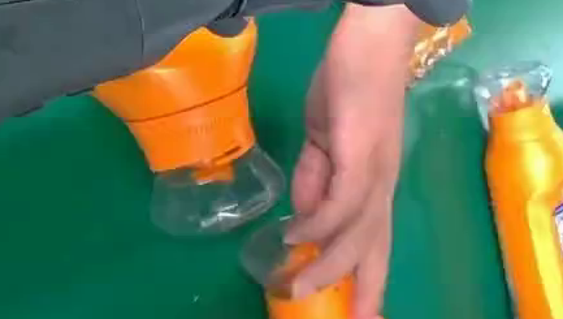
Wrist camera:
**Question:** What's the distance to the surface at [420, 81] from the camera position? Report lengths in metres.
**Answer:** About 0.409 metres.

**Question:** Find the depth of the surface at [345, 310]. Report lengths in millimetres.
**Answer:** About 272 millimetres.

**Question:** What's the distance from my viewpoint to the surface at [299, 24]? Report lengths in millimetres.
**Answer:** About 335 millimetres.

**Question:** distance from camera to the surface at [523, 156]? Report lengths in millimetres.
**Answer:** About 416 millimetres.

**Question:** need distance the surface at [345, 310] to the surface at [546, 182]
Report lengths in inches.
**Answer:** About 9.1 inches.

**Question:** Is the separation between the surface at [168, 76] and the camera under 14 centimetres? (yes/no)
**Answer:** No.

